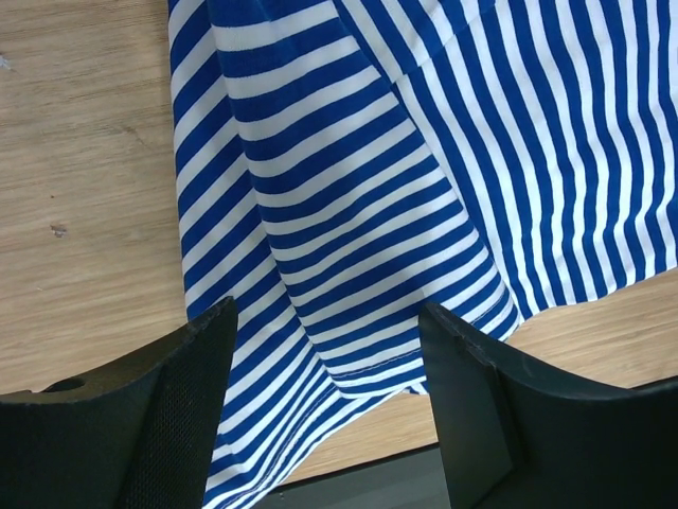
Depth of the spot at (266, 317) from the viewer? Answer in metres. 0.155 metres
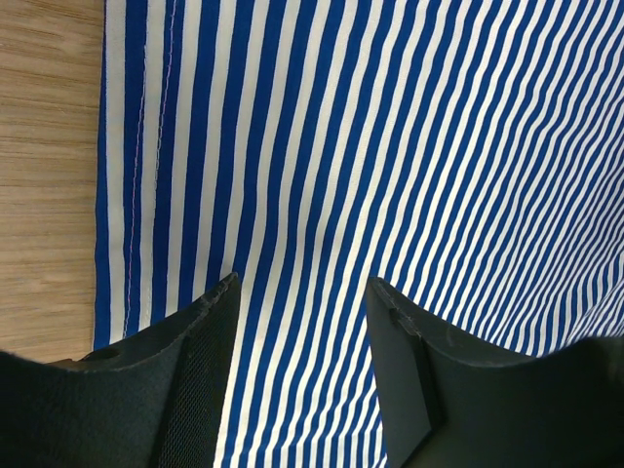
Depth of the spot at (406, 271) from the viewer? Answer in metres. 0.190 metres
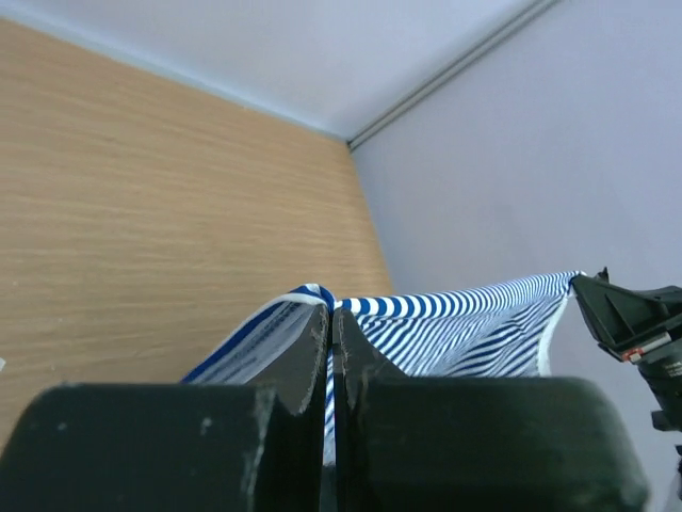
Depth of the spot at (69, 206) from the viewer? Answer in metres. 0.529 metres
